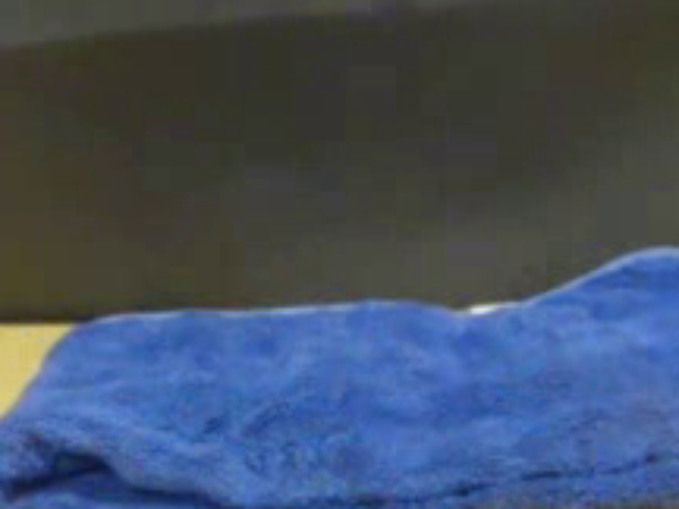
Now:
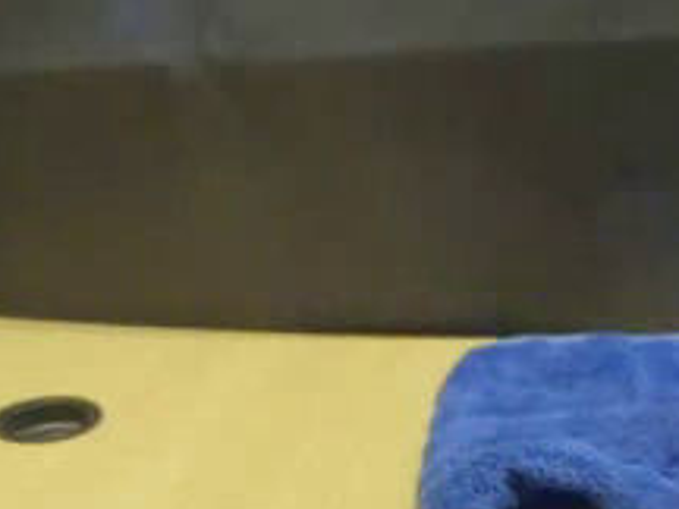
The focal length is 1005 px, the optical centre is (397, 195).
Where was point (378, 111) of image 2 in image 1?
[5, 105]
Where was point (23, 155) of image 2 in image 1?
out of view
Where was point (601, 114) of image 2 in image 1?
[215, 97]
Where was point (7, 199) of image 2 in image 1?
out of view
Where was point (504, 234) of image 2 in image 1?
[132, 219]
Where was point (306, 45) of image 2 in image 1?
out of view
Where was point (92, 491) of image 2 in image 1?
out of view
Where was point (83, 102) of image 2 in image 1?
out of view
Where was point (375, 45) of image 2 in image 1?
out of view
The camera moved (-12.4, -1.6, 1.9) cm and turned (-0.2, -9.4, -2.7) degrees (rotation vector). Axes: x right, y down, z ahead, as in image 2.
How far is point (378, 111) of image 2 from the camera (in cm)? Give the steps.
In image 1: (5, 105)
Lens distortion: too large to triangulate
Depth ≈ 57.9 cm
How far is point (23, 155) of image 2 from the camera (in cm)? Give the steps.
In image 1: out of view, so can't triangulate
Depth ≈ 59.9 cm
